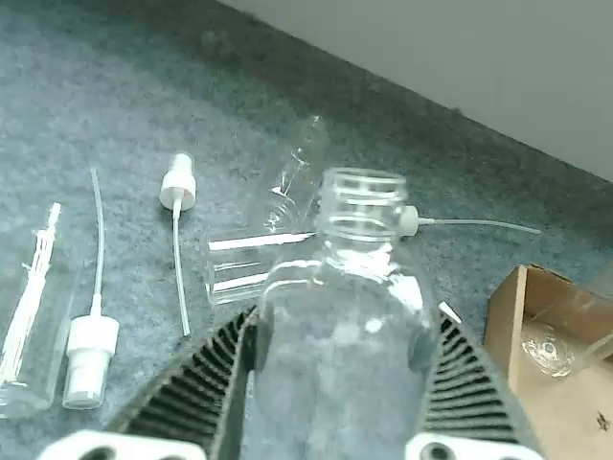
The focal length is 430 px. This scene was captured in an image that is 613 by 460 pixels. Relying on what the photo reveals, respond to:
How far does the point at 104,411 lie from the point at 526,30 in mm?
437

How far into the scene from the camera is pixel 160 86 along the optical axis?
0.38 meters

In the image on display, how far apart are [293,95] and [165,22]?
0.16 m

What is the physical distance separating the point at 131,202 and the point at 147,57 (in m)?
0.18

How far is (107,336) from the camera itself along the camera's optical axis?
0.22 metres

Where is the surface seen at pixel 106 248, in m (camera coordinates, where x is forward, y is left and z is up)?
(0.272, 0.132, -0.011)

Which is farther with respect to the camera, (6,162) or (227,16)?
(227,16)

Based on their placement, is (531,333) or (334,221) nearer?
(334,221)

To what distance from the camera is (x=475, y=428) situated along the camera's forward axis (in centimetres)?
8.2

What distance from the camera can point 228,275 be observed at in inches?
11.04

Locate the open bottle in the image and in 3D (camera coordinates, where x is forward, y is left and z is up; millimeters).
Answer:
(356, 288), at (107, -10, -15)

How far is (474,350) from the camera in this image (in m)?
0.10

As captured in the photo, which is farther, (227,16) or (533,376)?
(227,16)

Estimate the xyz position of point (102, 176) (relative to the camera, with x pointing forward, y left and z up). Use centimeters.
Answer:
(30.6, 15.2, 3.8)

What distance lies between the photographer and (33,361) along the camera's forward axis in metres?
0.22

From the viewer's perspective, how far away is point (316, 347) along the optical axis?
0.11m

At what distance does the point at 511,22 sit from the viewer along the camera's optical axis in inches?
15.43

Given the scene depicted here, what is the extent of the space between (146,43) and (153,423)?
1.378ft
